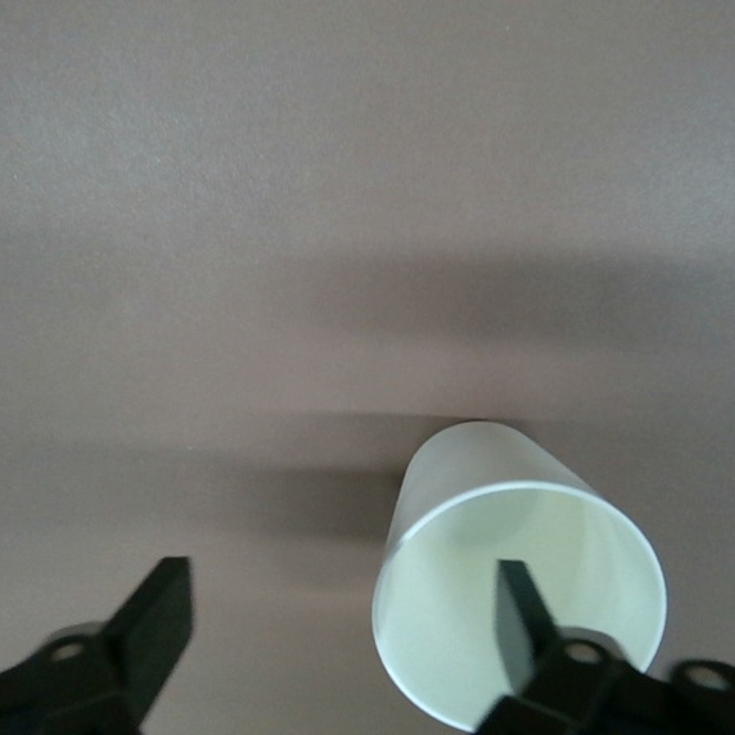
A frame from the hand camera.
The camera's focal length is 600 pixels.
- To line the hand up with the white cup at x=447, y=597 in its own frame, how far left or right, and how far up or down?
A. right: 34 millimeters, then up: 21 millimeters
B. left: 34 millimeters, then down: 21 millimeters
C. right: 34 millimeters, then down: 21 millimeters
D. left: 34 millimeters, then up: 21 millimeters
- C. right: 34 millimeters, then down: 21 millimeters
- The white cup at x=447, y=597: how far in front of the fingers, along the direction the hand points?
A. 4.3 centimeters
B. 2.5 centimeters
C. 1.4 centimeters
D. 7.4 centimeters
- A. 4.3 centimeters
